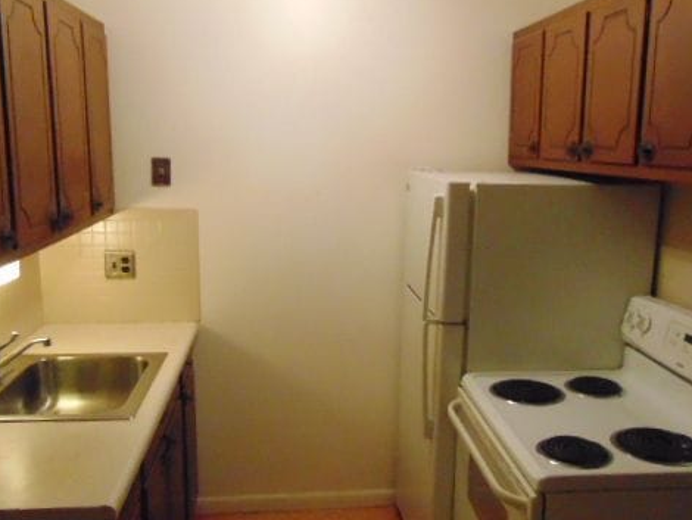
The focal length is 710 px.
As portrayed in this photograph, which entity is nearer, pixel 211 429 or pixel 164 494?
pixel 164 494

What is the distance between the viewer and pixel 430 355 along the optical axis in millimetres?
2493

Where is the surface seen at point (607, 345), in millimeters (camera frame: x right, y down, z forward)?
(883, 289, 2389)

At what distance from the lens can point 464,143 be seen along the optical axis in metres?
3.01

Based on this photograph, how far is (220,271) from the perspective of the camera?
301cm

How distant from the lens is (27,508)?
1.52 meters

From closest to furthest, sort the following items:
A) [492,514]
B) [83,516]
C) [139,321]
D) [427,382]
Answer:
[83,516] → [492,514] → [427,382] → [139,321]

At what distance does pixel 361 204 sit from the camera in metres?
3.02

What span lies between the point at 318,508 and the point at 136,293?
1277 millimetres

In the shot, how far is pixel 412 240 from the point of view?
2.77 metres

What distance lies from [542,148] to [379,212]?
74 centimetres

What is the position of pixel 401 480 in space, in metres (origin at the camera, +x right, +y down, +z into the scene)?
(0.24, 0.97, 3.07)

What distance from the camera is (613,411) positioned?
2.09 m

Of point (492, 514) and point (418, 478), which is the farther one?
point (418, 478)

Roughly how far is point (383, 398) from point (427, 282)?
0.90m

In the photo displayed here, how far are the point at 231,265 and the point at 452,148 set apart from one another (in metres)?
1.06

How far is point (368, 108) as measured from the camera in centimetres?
295

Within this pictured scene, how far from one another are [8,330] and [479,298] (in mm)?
1693

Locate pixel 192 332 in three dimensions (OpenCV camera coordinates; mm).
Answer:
(-631, 296, 2886)

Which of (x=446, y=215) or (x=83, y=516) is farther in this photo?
(x=446, y=215)

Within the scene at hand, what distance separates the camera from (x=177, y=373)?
2397mm

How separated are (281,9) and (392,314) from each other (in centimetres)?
135

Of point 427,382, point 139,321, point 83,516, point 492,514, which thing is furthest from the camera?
point 139,321
